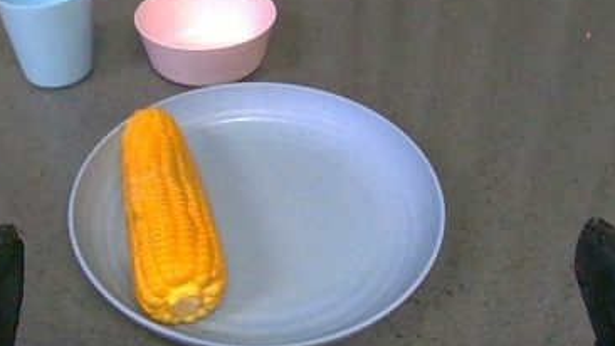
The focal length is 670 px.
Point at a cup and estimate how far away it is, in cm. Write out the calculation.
Location: (37, 15)
Opposite edges: (4, 26), (91, 26)
Apparent size = 91 - 4 = 87 px
Actual size ≈ 6.5 cm
Distance = focal length · actual size / apparent size = 670 · 6.5 / 87 = 50.1 cm
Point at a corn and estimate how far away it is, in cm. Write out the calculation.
Location: (177, 251)
Opposite edges: (128, 220), (211, 210)
Apparent size = √((211 - 128)² + (220 - 210)²) = 84 px
Actual size ≈ 4.6 cm
Distance = focal length · actual size / apparent size = 670 · 4.6 / 84 = 36.7 cm
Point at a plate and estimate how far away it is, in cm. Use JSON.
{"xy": [326, 195], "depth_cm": 42.8}
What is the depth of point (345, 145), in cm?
45.9
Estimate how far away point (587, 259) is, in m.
0.098
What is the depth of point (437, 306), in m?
0.361
